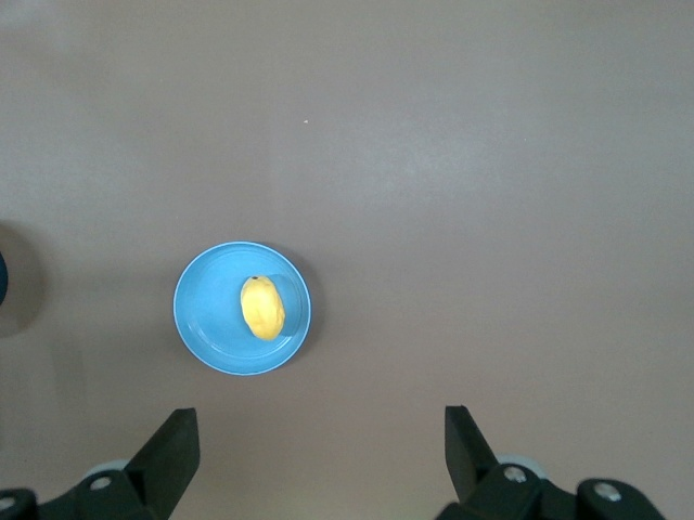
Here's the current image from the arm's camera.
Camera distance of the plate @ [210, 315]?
about 61.7 cm

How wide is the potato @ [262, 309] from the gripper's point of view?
about 5.4 cm

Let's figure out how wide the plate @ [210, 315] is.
about 19.9 cm

